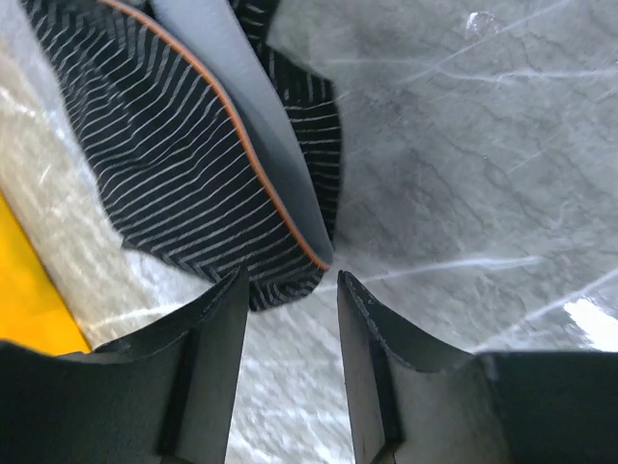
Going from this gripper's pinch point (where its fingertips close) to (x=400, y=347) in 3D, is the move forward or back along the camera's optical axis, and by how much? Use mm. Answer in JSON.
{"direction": "back", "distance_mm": 73}

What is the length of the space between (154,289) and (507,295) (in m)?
0.21

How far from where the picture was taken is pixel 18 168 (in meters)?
0.30

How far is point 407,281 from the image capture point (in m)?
0.16

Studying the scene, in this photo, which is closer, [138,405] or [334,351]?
[138,405]

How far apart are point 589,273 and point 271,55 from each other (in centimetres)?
14.4

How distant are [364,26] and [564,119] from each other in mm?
76

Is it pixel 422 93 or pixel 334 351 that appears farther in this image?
pixel 334 351

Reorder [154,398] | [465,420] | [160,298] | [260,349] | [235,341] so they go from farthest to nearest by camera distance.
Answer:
[160,298] > [260,349] > [235,341] > [154,398] > [465,420]

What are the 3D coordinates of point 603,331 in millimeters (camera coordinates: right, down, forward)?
(102, 33, 129)

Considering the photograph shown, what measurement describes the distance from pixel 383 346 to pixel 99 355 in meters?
0.05

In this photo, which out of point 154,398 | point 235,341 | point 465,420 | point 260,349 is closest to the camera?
point 465,420

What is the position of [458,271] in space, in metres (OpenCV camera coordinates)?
(0.059, 0.014, 0.148)

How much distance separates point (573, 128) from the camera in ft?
0.39

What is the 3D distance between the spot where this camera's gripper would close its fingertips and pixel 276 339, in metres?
0.07

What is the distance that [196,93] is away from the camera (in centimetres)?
16.6

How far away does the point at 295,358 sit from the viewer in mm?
207

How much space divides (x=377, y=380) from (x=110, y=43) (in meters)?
0.20

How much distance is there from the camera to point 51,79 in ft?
0.81

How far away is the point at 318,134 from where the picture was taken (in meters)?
0.16

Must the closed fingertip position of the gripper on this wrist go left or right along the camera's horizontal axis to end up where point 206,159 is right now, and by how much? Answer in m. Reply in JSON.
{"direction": "left", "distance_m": 0.040}

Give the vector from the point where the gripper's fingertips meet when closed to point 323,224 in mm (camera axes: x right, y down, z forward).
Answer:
(13, -22, 18)

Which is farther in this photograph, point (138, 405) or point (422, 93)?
point (422, 93)

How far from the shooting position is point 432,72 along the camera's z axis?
13.3 cm

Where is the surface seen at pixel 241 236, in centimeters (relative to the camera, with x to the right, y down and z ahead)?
(-3.0, 0.1, 17.3)

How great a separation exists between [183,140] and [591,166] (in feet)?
0.53

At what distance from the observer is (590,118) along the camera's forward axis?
0.11 m
